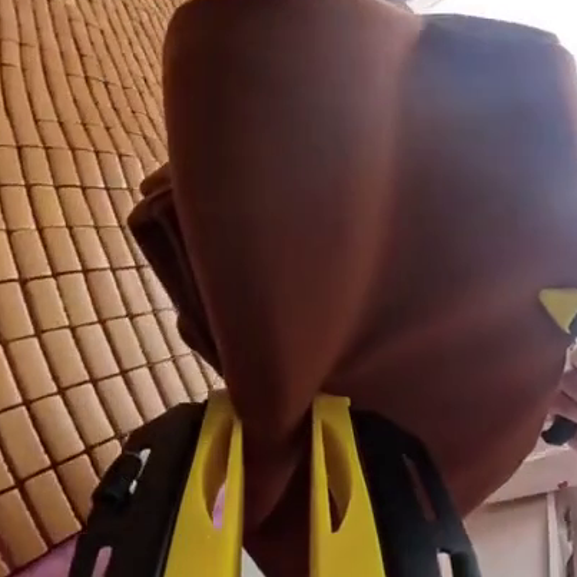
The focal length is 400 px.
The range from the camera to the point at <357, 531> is 0.07 m.
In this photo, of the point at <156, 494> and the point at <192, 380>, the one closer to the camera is the point at <156, 494>.
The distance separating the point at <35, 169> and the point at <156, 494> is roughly 0.27 m.
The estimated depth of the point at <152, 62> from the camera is 0.46 m.
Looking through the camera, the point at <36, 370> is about 0.19 m away.
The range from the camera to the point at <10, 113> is 0.26 m.
